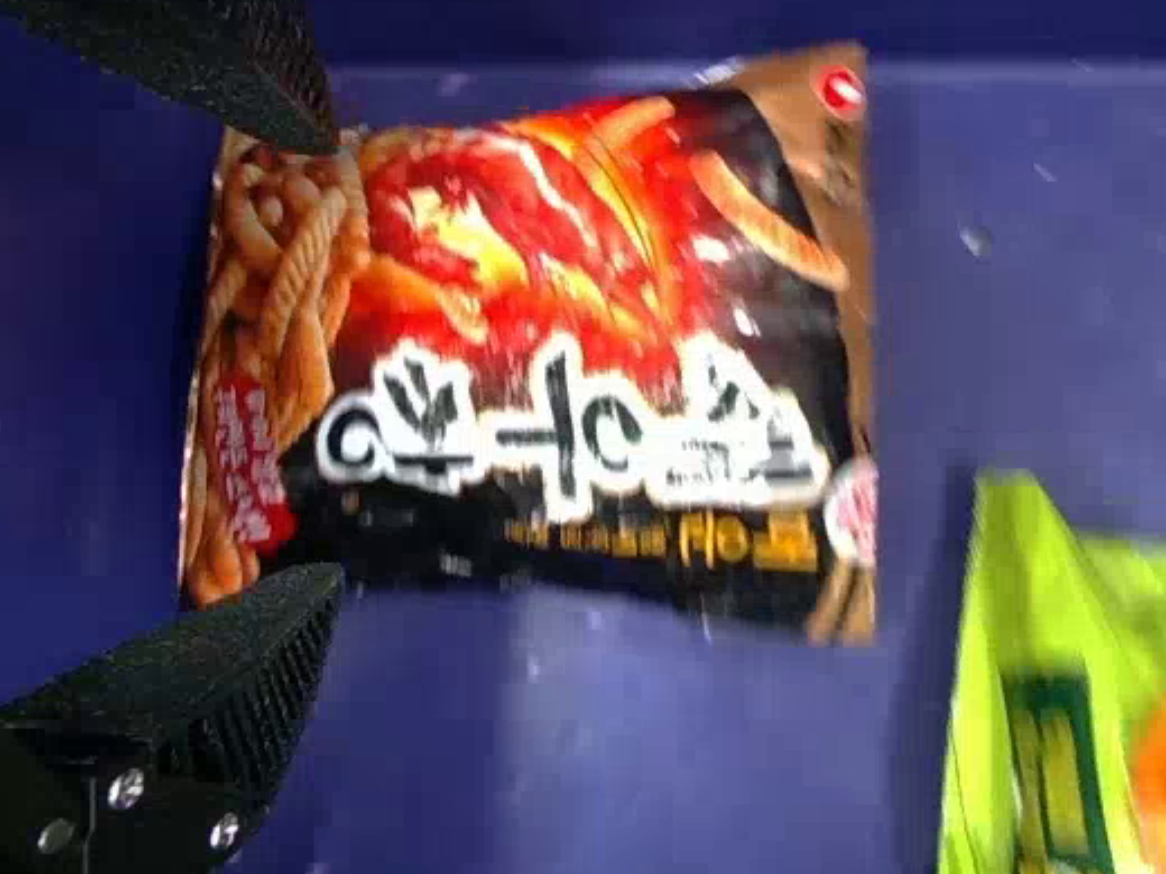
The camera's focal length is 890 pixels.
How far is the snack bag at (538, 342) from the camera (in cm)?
25.8
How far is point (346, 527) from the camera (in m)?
0.246
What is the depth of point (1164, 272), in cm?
25.6
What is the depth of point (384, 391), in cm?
24.5
